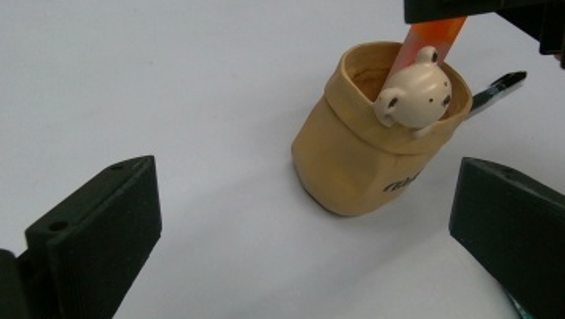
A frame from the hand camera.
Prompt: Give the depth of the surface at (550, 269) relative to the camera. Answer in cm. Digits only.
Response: 7.0

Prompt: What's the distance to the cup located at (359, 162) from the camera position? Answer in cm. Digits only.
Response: 17.5

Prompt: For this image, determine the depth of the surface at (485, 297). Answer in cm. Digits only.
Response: 19.4

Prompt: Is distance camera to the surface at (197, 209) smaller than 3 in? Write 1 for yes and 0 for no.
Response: 0

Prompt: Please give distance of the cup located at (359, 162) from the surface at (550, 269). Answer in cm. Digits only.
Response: 10.8

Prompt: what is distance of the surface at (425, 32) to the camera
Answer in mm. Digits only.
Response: 179

